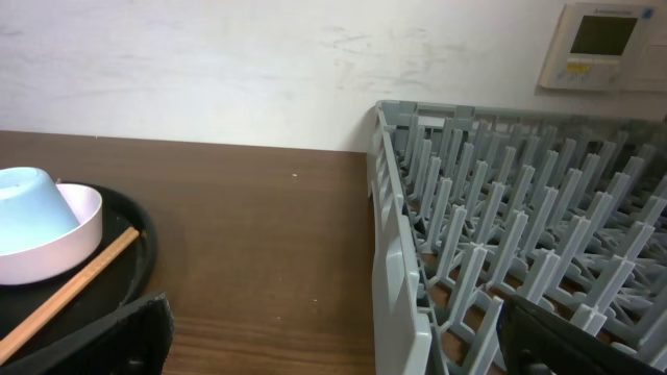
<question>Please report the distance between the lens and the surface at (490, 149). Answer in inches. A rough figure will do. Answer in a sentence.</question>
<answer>Seen from the camera, the surface at (490, 149) lies at a depth of 22 inches.</answer>
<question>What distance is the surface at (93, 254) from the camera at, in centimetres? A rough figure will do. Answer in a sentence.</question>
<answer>The surface at (93, 254) has a depth from the camera of 35 centimetres.</answer>
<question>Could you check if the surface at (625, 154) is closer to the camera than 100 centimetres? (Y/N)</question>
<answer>Y</answer>
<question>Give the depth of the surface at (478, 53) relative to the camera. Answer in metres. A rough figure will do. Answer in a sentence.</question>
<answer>The surface at (478, 53) has a depth from the camera of 0.54 metres.</answer>
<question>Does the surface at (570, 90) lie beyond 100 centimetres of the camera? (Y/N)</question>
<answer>N</answer>
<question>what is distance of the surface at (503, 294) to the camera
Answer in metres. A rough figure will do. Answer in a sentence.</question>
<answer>Along the camera's viewing axis, the surface at (503, 294) is 0.33 metres out.</answer>
